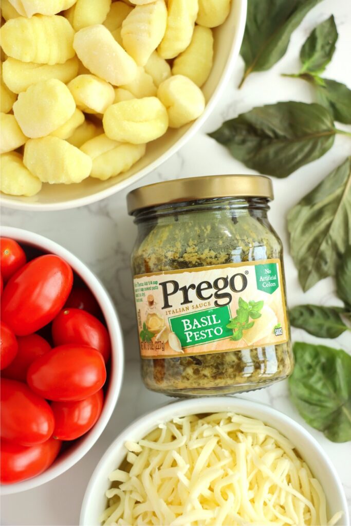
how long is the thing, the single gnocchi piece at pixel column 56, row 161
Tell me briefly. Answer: 3.2 cm.
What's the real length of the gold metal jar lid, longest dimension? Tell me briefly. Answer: Roughly 6.7 cm at its longest.
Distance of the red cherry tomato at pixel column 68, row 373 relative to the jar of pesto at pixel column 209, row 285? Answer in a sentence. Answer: That's roughly 7.4 cm.
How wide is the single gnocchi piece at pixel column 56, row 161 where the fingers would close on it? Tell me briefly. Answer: Roughly 2.1 cm.
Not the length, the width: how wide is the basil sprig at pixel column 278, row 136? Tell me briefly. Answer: Just about 3.9 cm.
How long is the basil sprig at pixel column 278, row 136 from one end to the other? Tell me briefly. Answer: Best guess, 7.2 cm.
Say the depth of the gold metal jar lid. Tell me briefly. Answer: Approximately 34.7 cm.
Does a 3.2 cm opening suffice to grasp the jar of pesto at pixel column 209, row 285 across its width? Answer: No
